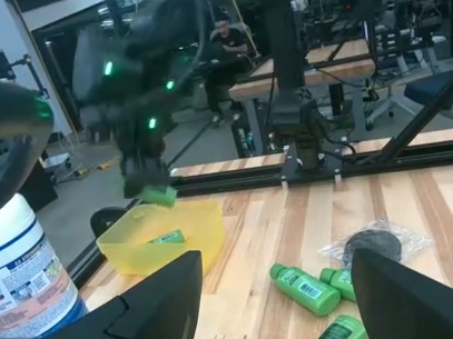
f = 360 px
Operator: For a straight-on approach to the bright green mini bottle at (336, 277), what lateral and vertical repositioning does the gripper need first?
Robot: 9.7 centimetres to the right; 18.5 centimetres down
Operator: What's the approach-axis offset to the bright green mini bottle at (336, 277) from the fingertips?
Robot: 28.4 centimetres
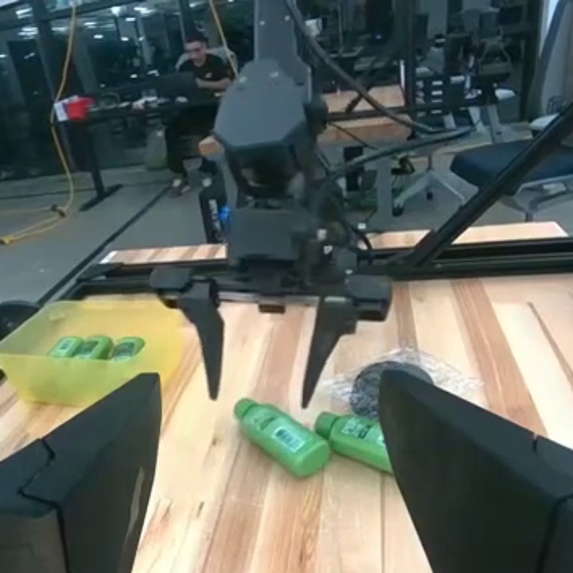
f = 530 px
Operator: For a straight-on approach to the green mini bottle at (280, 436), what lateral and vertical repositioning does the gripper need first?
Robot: 3.3 centimetres to the right; 20.7 centimetres down
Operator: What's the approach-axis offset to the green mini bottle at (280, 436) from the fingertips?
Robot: 28.0 centimetres
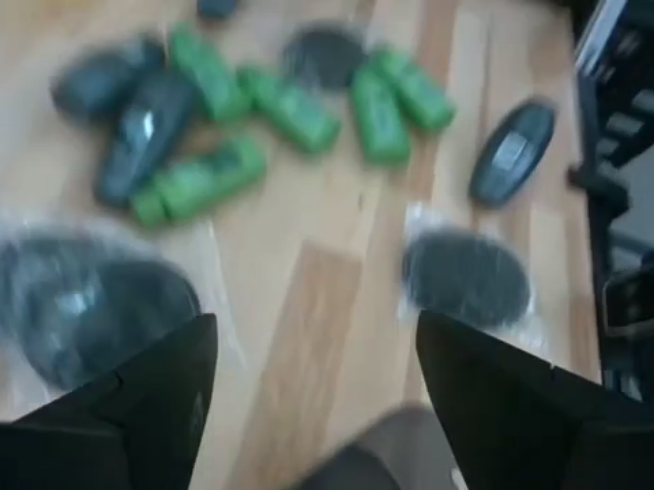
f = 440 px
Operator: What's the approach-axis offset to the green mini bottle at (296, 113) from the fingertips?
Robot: 26.6 centimetres
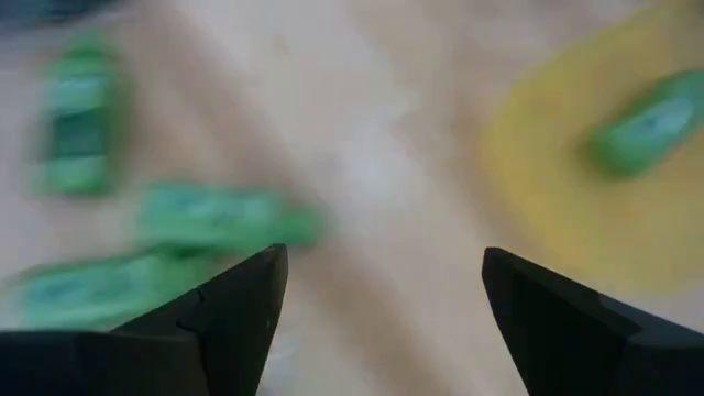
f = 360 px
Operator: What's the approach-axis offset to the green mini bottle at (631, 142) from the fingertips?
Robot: 11.4 centimetres
